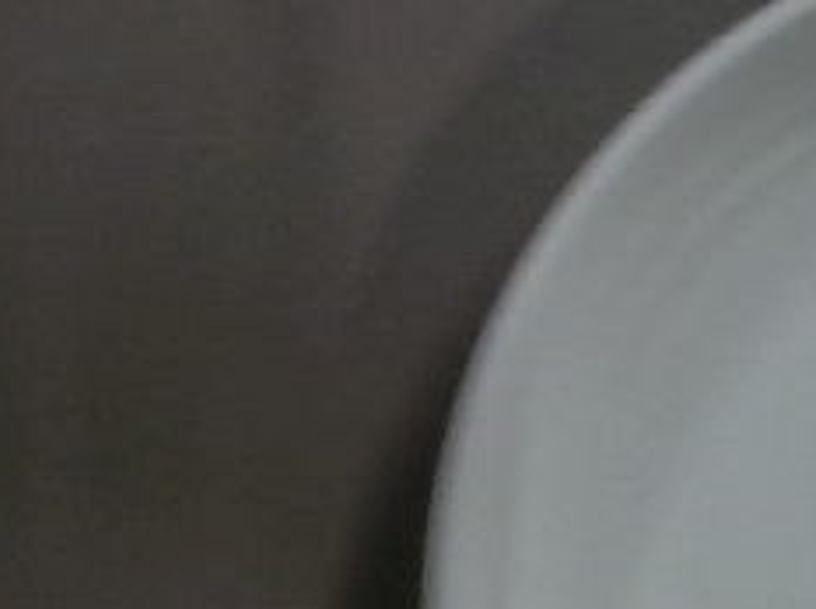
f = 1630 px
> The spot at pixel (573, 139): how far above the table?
Relative to the table, the height of the spot at pixel (573, 139) is 0.000 metres.
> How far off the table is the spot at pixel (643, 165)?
Relative to the table, the height of the spot at pixel (643, 165) is 0.019 metres.
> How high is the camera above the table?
The lens's height over the table is 0.223 metres.
